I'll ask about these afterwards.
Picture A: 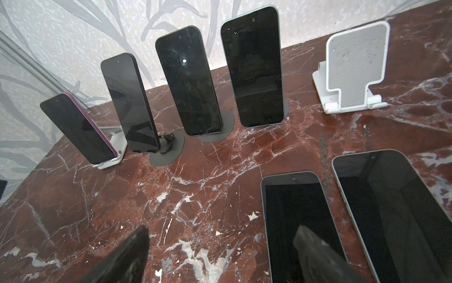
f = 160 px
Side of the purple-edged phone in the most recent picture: left.
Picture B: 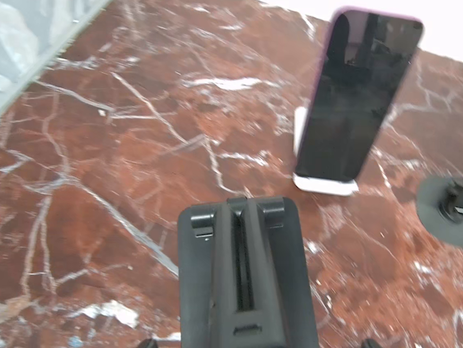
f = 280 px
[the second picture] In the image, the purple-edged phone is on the right.
